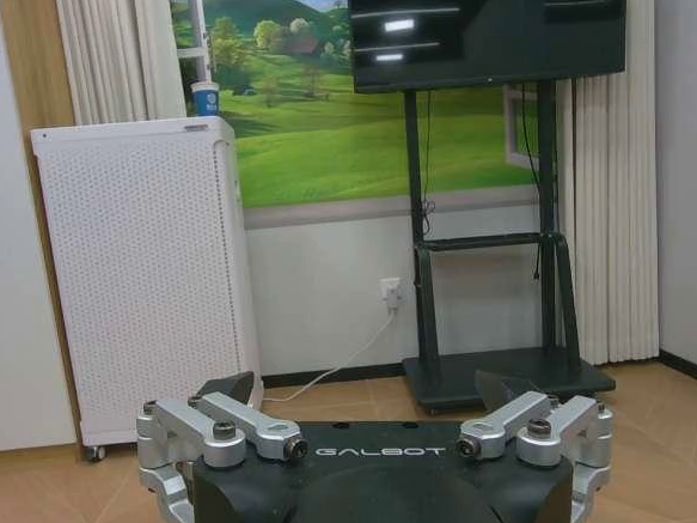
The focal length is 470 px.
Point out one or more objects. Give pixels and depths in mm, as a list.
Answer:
- black television [485, 29]: 1639 mm
- blue-and-white paper cup [206, 97]: 1463 mm
- white cabinet [150, 272]: 1436 mm

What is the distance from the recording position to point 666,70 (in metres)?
1.80

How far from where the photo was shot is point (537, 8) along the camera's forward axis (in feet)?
5.38

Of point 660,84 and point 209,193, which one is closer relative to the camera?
point 209,193

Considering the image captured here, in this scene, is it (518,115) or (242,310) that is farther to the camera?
(518,115)

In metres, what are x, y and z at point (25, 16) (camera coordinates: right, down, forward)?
(-0.994, -0.755, 1.442)

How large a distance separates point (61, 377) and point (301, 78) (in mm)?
1362

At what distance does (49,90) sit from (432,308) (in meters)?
1.50

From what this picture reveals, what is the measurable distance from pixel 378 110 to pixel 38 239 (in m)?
1.28

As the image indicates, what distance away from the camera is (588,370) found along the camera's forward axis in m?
1.73

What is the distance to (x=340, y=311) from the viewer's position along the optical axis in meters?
2.00

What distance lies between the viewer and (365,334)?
201.6cm

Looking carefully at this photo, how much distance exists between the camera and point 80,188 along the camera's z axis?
1.39 meters

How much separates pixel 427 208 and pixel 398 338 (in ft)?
1.84

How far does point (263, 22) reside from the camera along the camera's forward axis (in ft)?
5.97

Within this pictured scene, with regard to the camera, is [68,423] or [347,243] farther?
[347,243]

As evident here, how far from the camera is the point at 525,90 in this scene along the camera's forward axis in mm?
1922

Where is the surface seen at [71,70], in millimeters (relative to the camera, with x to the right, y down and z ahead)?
(-981, -677, 1654)
